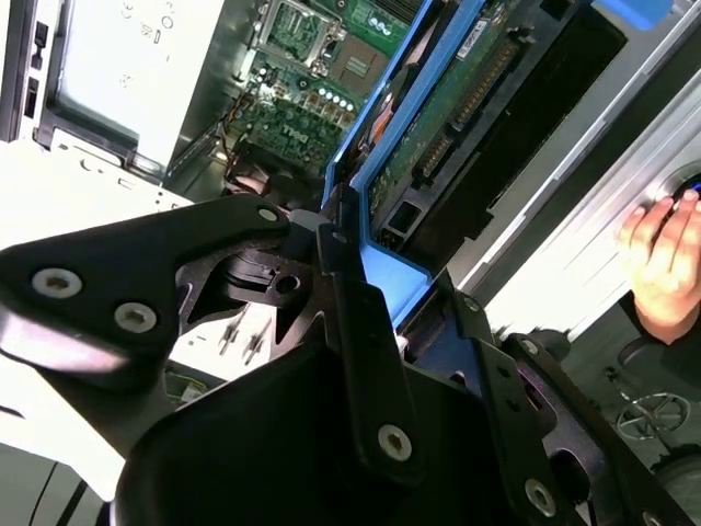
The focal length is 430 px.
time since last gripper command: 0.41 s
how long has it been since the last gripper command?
0.41 s
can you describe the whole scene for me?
a black robot gripper reaches over some opened-up electronic equipment with green circuit boards and metal casing. a blue frame runs along the middle, and someone's hand is off to the right. there's a grey floor below with what looks like the base of a stool or chair.
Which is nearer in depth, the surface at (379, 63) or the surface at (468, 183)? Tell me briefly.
That's the surface at (468, 183).
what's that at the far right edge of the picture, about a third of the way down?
it's a person's hand resting on a light metallic surface.
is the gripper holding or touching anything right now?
yes, its fingers seem to be gripping the edge of a blue frame or bracket.
